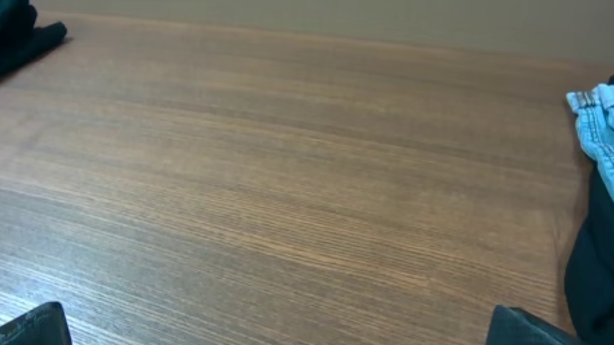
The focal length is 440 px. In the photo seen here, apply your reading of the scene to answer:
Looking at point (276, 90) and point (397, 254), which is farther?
point (276, 90)

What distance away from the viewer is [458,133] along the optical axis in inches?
15.81

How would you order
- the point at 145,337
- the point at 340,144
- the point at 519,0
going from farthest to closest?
the point at 519,0 > the point at 340,144 > the point at 145,337

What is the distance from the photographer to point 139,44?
57.1 cm

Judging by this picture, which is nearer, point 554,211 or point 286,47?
point 554,211

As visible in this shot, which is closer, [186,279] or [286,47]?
[186,279]

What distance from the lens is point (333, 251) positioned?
290 millimetres

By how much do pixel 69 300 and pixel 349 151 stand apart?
0.238m

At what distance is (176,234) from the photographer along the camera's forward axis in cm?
30.1

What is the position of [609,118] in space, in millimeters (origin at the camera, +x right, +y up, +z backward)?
(267, 48, -392)

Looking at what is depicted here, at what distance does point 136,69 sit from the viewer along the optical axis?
0.511 metres

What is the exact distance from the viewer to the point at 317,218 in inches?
12.37

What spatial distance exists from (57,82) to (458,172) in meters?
0.443

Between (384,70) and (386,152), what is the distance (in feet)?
0.527

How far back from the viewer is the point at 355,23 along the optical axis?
569 millimetres

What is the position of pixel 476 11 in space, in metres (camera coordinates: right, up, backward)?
(0.200, 0.191, -0.519)

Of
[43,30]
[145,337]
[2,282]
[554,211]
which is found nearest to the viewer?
[145,337]

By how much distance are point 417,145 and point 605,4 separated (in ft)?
0.956

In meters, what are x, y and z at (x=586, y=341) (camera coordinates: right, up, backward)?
(0.147, -0.089, -0.235)

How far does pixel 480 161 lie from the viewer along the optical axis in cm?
36.8

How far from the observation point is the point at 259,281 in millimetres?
271

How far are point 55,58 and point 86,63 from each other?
5.0 centimetres

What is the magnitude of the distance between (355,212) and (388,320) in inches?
3.49
